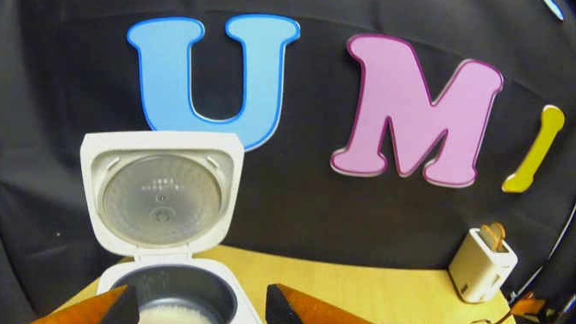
Of the surface at (204,16) and the surface at (110,155), the camera is farther from the surface at (204,16).
When the surface at (372,32) and the surface at (356,301) are compared by camera distance, the farther is the surface at (356,301).
Behind the surface at (228,116), at a greater camera distance, sits the surface at (413,202), by 7.8 cm.
The surface at (421,283) appears at a camera distance of 68.0 cm.
distance from the surface at (204,16) to the surface at (413,202) is roughly 61.9 cm
The vector from the surface at (372,32) to the surface at (228,116) has a length of 33.3 cm.
The actual distance between the surface at (356,301) and the surface at (421,283) is close to 24.2 cm.
